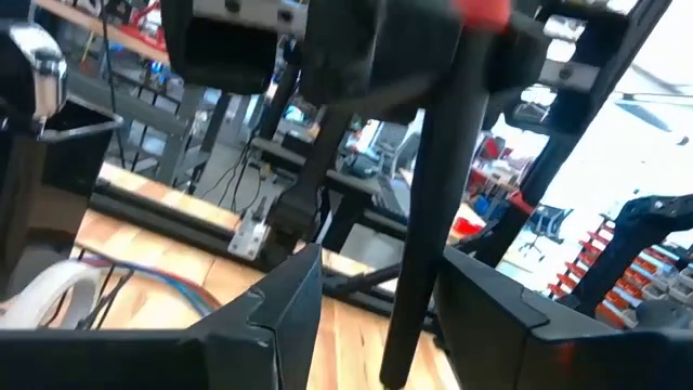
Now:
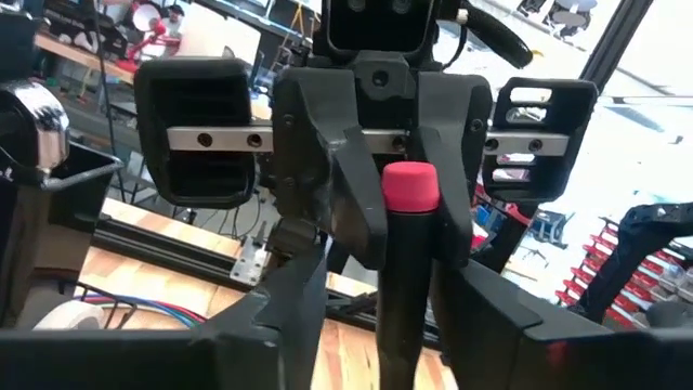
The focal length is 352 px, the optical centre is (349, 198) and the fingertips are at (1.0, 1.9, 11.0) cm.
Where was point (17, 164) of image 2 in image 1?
[13, 111]
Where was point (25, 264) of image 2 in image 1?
[20, 221]
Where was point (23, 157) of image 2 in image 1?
[18, 103]
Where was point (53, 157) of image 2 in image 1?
[49, 105]
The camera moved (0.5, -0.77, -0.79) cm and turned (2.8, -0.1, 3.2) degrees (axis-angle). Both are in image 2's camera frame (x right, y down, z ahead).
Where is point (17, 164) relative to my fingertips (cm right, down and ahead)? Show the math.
In image 1: (13, 111)
Lens distortion: small
Without the rotation = (13, 111) rotated by (-2.8, 0.1, -3.2) degrees = (14, 148)
Parallax in y = 148 - 164 = -16 px
Pixels from centre = 148 - 198 = -50 px
Depth = (focal length × move down - pixels from centre × move ahead) / parallax = (352 × (-0.77) - (-50) × (-0.79)) / (-16) = (-271.04 - 39.5) / (-16) = -310.54 / (-16) = 19.4 cm
Right of the camera ≈ -18.5 cm
Down from the camera ≈ -1.9 cm
From the fingertips = (right, down, depth) - fingertips = (-18.5, -1.9, 19.4) - (1.0, 1.9, 11.0) = (-19.5, -3.8, 8.4) cm
Between the fingers? no
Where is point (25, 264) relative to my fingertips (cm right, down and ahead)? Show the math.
In image 1: (20, 221)
Lens distortion: small
Without the rotation = (20, 221) rotated by (-2.8, 0.1, -3.2) degrees = (22, 257)
Parallax in y = 257 - 264 = -7 px, too small to triangulate
Estimated depth ≈ 22.9 cm
Right of the camera ≈ -21.4 cm
Down from the camera ≈ 4.4 cm
From the fingertips = (right, down, depth) - fingertips = (-21.4, 4.4, 22.9) - (1.0, 1.9, 11.0) = (-22.4, 2.5, 11.9) cm
Between the fingers? no
